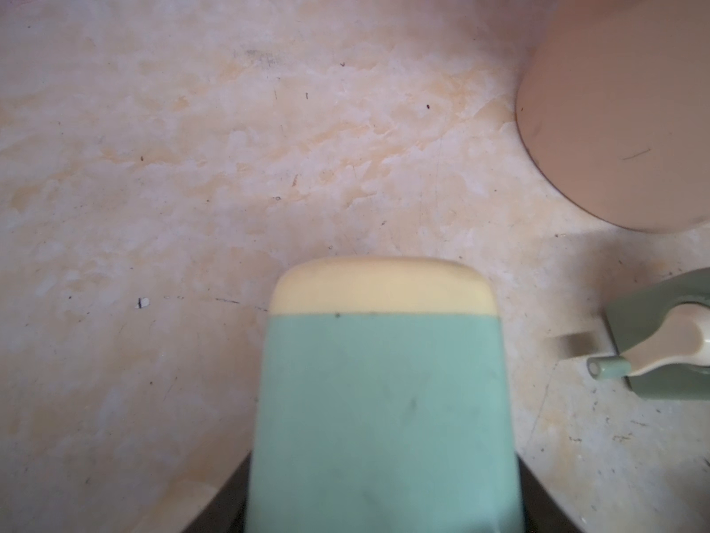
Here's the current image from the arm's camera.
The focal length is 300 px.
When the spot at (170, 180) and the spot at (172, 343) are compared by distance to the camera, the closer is the spot at (172, 343).
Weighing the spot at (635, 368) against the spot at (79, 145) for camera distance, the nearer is the spot at (635, 368).
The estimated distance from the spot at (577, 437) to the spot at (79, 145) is 37 centimeters.
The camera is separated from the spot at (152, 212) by 21 centimeters.
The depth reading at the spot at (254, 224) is 21 centimeters.
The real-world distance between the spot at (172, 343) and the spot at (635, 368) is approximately 26 centimeters.
